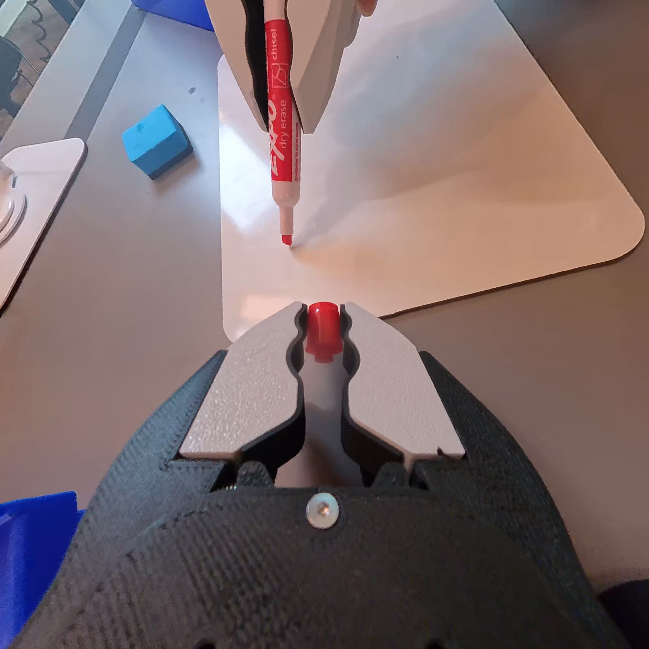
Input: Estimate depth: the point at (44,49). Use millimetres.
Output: It's roughly 2556 millimetres from the lens.
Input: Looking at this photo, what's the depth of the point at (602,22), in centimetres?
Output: Somewhere near 16.9 centimetres.
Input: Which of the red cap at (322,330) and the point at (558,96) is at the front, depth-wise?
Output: The red cap at (322,330), by the look of it.
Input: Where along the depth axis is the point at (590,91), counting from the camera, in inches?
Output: 6.2 inches or so.
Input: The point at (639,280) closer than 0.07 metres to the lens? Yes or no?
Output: no
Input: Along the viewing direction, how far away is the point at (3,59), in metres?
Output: 1.474 metres.
